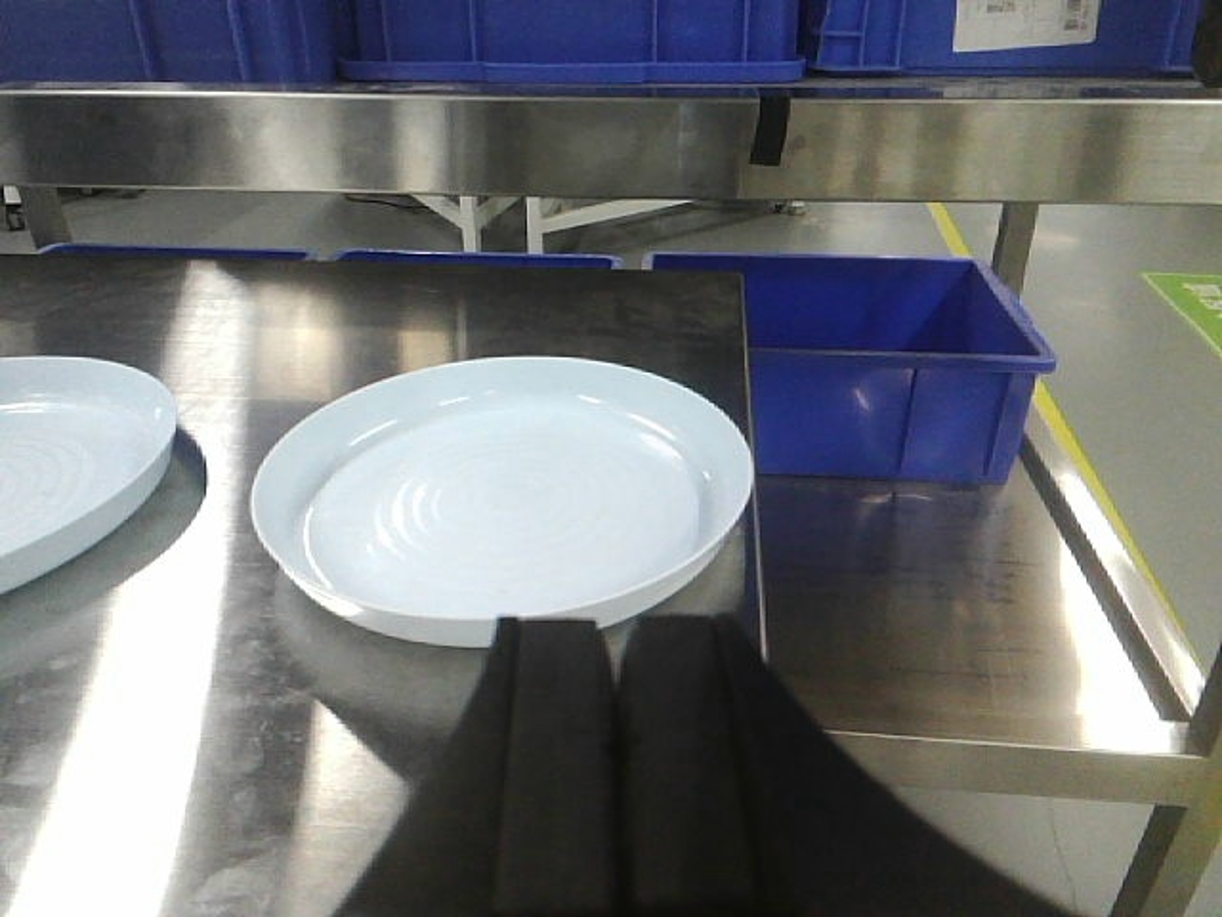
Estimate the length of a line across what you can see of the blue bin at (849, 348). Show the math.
Real span ≈ 24.7 cm
Endpoints: (847, 474), (851, 258)
Apparent span = √((851 − 847)² + (474 − 258)²) = 216 px
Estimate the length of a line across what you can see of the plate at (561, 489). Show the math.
Real span ≈ 17.7 cm
Endpoints: (261, 537), (749, 459)
Apparent span = √((749 − 261)² + (537 − 459)²) = 494 px
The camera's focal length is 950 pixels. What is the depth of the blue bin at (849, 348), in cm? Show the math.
Distance = focal length × real span / apparent span = 950 × 24.7 / 216 = 108.6 cm
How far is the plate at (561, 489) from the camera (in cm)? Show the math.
Distance = focal length × real span / apparent span = 950 × 17.7 / 494 = 34.0 cm
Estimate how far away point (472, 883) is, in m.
0.072
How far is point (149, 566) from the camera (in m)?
0.336
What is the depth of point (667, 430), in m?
0.401
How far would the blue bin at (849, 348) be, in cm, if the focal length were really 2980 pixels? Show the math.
Distance = focal length × real span / apparent span = 2980 × 24.7 / 216 = 340.8 cm
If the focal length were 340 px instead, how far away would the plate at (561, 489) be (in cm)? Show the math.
Distance = focal length × real span / apparent span = 340 × 17.7 / 494 = 12.2 cm
